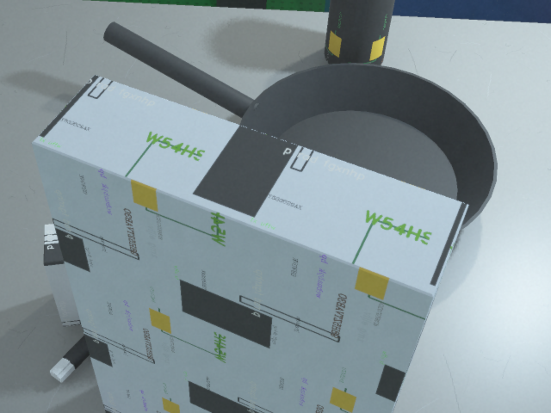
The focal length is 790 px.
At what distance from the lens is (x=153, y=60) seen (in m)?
0.773

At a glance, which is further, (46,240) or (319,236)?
(46,240)

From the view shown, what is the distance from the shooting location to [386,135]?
2.618 ft

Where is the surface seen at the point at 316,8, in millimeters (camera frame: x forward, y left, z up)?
(2378, -123, 599)

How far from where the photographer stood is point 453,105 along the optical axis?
779mm

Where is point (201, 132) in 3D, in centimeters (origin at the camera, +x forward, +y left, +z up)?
(37.4, 3.6, 3.6)

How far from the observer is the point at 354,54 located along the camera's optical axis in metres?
0.835

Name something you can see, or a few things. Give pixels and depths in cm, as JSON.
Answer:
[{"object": "plug", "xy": [71, 360], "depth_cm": 61.1}]

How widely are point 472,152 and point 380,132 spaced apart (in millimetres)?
95

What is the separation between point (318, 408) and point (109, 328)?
0.136 m

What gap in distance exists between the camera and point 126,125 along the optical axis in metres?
0.375

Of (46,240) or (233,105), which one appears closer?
(46,240)

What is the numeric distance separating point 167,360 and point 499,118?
49.8 centimetres

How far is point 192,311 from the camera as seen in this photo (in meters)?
0.416

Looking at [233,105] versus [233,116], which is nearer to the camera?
[233,105]

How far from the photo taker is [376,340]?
0.360 m

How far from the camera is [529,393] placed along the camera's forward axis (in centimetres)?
62.6

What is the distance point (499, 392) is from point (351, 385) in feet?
0.887
